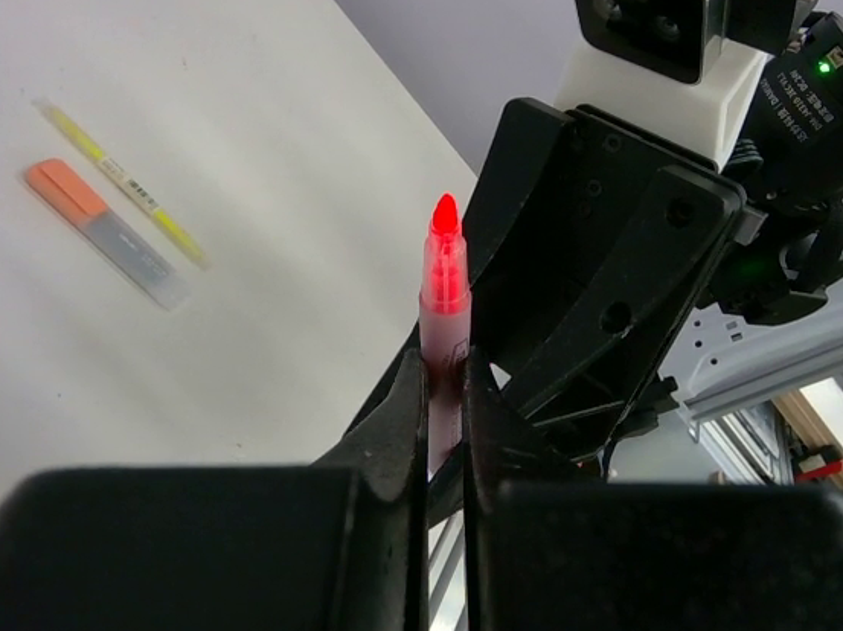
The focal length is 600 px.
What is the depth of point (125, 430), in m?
0.34
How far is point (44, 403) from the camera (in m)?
0.31
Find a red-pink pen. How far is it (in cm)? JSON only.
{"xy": [445, 293], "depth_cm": 11.7}
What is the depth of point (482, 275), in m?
0.19
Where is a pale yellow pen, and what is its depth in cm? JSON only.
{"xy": [66, 125], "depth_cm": 39.5}
